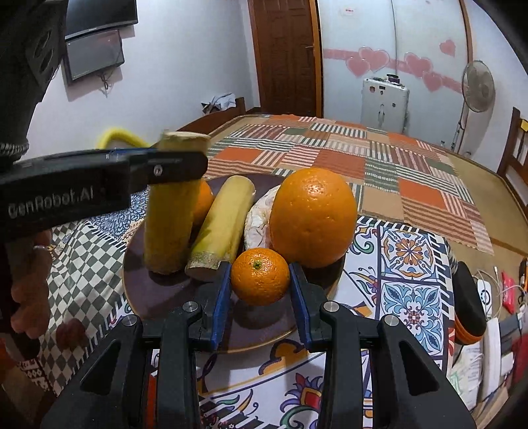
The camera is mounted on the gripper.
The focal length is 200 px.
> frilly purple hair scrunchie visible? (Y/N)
N.
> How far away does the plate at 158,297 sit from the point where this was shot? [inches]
The distance between the camera and the plate at 158,297 comes out to 5.4 in.
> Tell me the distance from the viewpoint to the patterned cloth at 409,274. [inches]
The patterned cloth at 409,274 lies at roughly 5.5 in from the camera.
